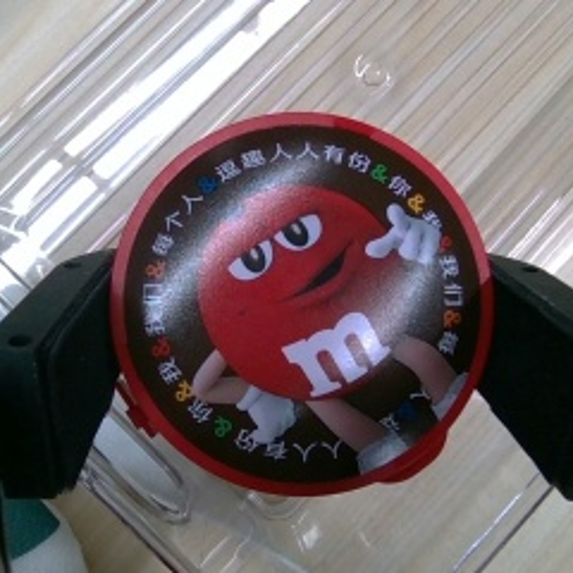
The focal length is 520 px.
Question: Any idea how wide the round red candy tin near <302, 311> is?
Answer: 56 millimetres

